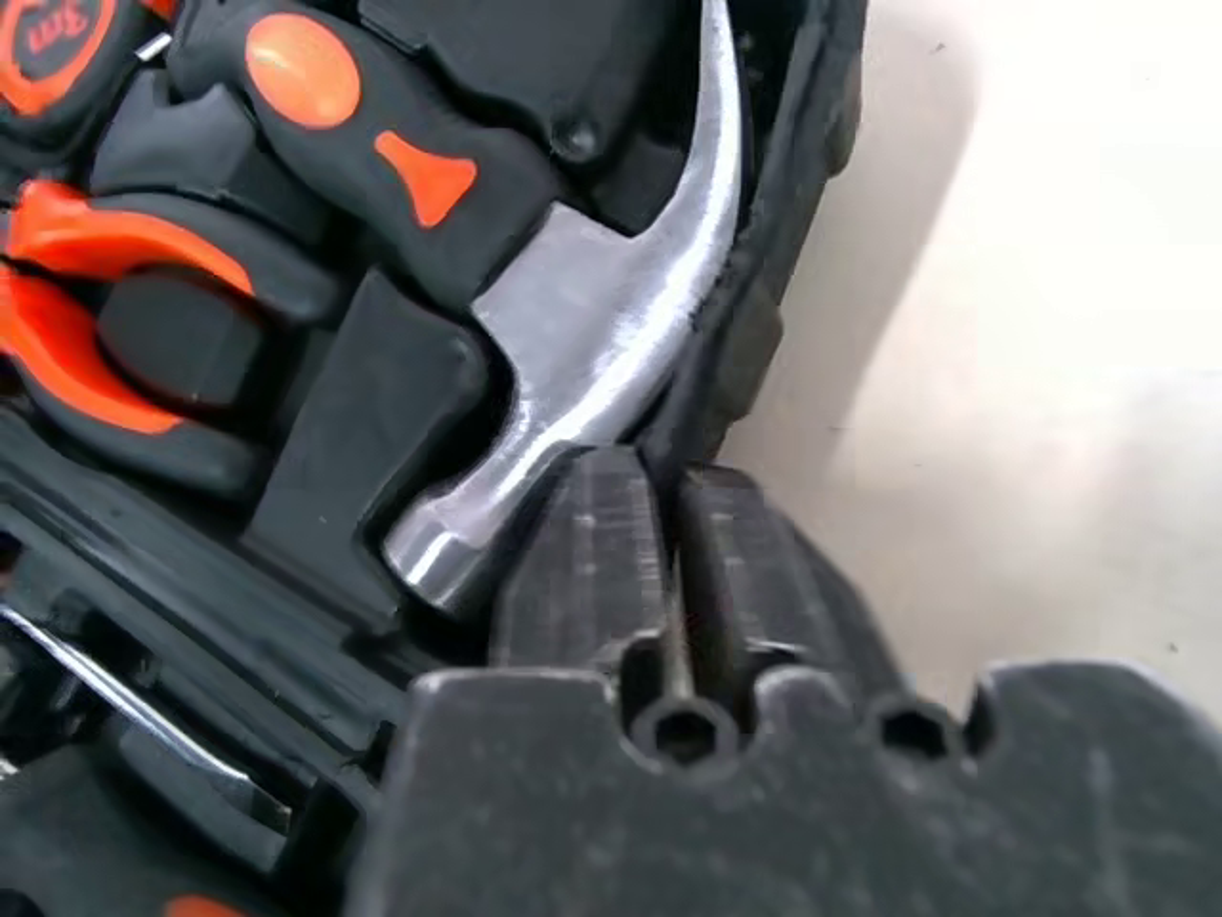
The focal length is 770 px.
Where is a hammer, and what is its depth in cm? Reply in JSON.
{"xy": [611, 325], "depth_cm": 10.8}
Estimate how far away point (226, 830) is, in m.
0.123
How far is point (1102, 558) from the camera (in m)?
0.105
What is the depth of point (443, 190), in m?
0.127
